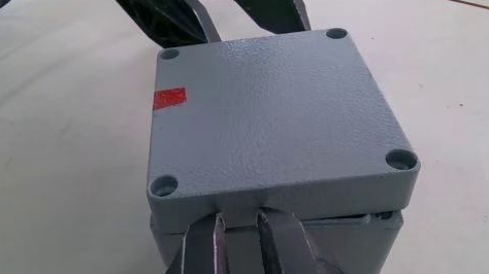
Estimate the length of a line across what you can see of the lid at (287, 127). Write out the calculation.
Real span ≈ 6.8 cm
Opposite edges: (150, 143), (394, 116)
Span in the image = √((394 - 150)² + (143 - 116)²) = 245 px
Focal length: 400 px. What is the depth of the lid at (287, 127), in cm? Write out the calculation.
Distance from the camera = focal length · real span / span in the image = 400 · 6.8 / 245 = 11.1 cm
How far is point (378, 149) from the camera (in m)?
0.101
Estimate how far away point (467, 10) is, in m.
0.278
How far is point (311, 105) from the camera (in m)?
0.117
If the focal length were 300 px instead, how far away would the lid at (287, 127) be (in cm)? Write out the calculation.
Distance from the camera = focal length · real span / span in the image = 300 · 6.8 / 245 = 8.3 cm
